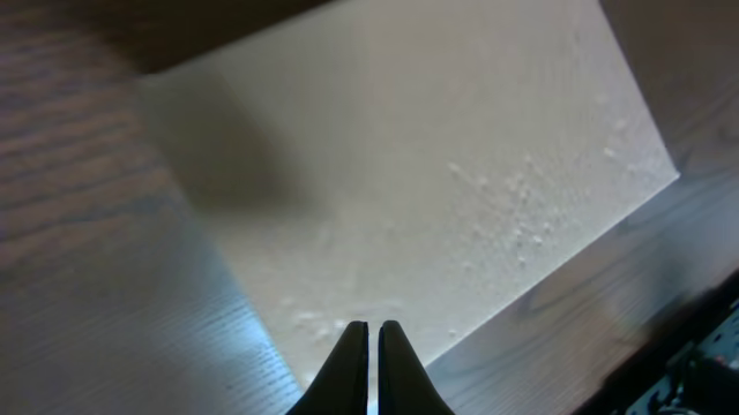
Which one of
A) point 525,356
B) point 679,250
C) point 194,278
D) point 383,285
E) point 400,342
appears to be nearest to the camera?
point 400,342

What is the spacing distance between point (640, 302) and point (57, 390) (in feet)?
1.66

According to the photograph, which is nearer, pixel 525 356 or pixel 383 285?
pixel 383 285

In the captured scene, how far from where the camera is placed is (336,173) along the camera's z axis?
0.14m

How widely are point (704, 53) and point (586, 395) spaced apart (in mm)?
368

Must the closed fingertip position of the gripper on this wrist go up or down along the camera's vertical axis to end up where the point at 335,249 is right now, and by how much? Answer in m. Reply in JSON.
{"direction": "up", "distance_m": 0.019}

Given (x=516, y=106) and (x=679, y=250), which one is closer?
(x=516, y=106)

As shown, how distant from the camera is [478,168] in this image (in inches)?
5.97

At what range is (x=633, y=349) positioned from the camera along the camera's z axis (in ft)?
1.35

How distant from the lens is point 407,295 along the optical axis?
142 mm

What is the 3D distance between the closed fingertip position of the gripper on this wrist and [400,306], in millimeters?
48

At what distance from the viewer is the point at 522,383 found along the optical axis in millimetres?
355

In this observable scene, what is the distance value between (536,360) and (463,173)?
0.29m

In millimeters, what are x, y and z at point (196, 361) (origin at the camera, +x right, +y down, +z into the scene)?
(-113, 98, 239)

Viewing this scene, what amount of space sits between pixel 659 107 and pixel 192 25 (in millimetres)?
406

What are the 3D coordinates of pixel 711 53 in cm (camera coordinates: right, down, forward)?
(33.8, -15.5, 37.1)

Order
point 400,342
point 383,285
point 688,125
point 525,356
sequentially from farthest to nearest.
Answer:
point 688,125 → point 525,356 → point 383,285 → point 400,342

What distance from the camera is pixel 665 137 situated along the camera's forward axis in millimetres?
369

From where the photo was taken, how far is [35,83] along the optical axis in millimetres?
185

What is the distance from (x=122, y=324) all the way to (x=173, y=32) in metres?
0.17

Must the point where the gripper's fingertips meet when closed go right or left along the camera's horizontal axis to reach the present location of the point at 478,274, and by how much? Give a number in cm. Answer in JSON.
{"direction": "right", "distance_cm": 4.4}

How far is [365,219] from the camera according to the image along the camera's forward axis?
0.457 ft

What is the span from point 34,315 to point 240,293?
107 mm

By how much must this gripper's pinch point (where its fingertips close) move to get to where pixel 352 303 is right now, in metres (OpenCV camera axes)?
(-0.006, 0.001, 0.042)

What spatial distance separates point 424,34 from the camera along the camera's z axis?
0.476 ft

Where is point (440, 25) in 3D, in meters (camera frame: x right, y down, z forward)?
(0.027, -0.072, 0.146)

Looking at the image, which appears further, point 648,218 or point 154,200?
point 648,218
